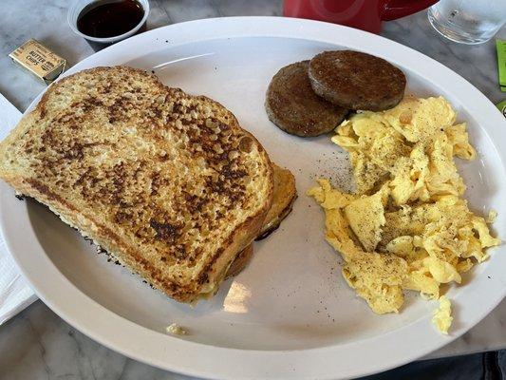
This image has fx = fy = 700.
### wondering how long the gold butter packet wrapper is
About 3.9 cm

### How wide is the scrambled egg at (404, 205) from the gripper's point of view?
About 10.8 cm

### Does the gold butter packet wrapper measure less than 1 cm from side to side? Answer yes or no.
No

### What is the true 3D distance from the browned sausage patty at (356, 80) to the gold butter packet wrapper at (39, 61)?
About 23.7 cm

